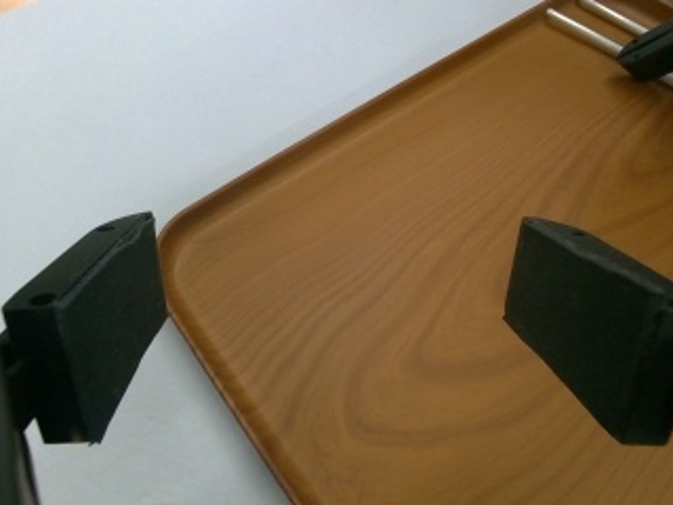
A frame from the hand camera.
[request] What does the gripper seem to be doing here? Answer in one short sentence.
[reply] The gripper seems to be open and hovering over a wooden-looking tray, perhaps about to pick something up.
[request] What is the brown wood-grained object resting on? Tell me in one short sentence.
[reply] It is resting on a pale, whitish surface.
[request] The surface at <606, 318> or the tray at pixel <362, 230>: which one is nearer the camera?
[reply] It looks like the surface at <606, 318> is nearer.
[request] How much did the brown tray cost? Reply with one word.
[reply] Unknown
